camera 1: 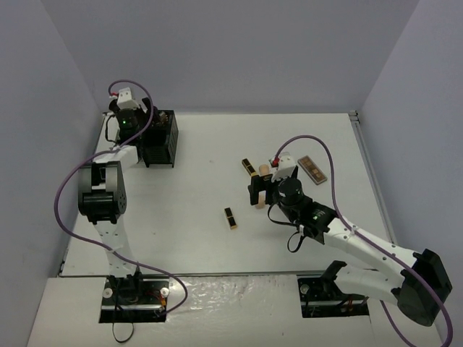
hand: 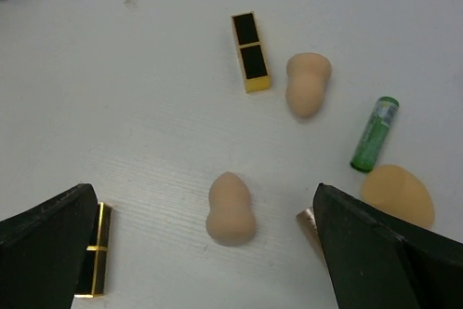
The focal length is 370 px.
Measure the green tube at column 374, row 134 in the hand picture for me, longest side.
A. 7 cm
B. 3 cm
A. 7 cm
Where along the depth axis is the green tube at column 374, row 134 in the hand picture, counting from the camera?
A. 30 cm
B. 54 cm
A. 30 cm
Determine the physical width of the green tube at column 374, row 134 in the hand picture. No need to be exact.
2 cm
